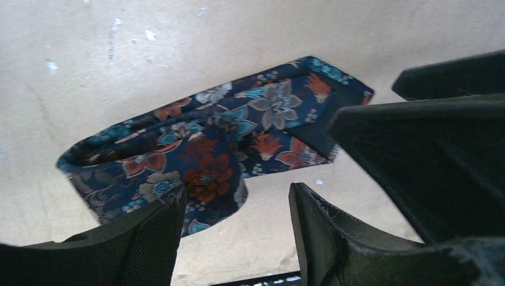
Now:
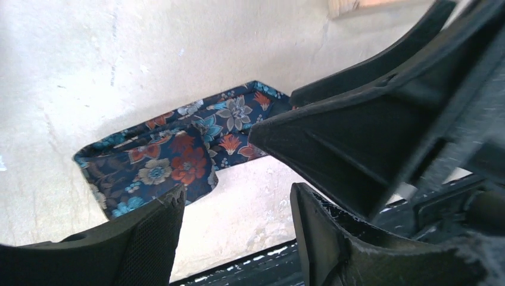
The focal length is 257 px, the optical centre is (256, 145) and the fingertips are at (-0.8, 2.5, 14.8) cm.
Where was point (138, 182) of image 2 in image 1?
[139, 199]
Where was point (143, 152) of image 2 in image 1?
[142, 163]
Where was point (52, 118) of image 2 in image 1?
[45, 100]
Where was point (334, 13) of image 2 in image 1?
out of view
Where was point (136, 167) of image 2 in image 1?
[135, 182]
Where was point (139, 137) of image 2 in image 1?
[146, 130]
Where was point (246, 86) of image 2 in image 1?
[296, 65]
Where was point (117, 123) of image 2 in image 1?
[121, 109]
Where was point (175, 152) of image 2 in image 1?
[189, 162]
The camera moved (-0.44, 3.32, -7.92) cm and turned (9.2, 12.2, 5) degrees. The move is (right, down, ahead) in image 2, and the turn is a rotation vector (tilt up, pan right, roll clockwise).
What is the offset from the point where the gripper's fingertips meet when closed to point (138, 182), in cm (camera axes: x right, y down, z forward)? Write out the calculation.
In image 1: (139, 199)
Lens distortion: small
Corrected for the turn = (139, 199) rotated by (-9.2, -12.2, -5) degrees = (64, 270)
Disparity in y = 270 - 182 = 88 px
Pixels from centre = 270 - 145 = 125 px
Depth = (focal length * move down - pixels from centre * move ahead) / disparity = (257 * 3.32 - 125 * (-7.92)) / 88 = (853.24 - (-990)) / 88 = 1843.24 / 88 = 20.9 cm
Right of the camera = (x - centre x) * depth / focal length = (138 - 256) * 20.9 / 257 = -9.6 cm
Down from the camera = (y - centre y) * depth / focal length = (182 - 145) * 20.9 / 257 = 3.0 cm
Offset = (right, down, depth) - fingertips = (-9.6, 3.0, 20.9) - (-0.8, 2.5, 14.8) = (-8.8, 0.5, 6.1) cm
Between the fingers? no
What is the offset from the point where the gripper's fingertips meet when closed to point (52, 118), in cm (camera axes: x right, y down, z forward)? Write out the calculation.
In image 1: (45, 100)
Lens distortion: small
Corrected for the turn = (45, 100) rotated by (-9.2, -12.2, -5) degrees = (-67, 162)
Disparity in x = -67 - 52 = -119 px
Pixels from centre = -67 - 256 = -323 px
Depth = (focal length * move right - pixels from centre * move ahead) / disparity = (257 * (-0.44) - (-323) * (-7.92)) / (-119) = (-113.08 - 2558.16) / (-119) = -2671.24 / (-119) = 22.4 cm
Right of the camera ≈ -18.0 cm
Down from the camera ≈ -2.4 cm
Offset = (right, down, depth) - fingertips = (-18.0, -2.4, 22.4) - (-0.8, 2.5, 14.8) = (-17.2, -4.9, 7.6) cm
Between the fingers? no
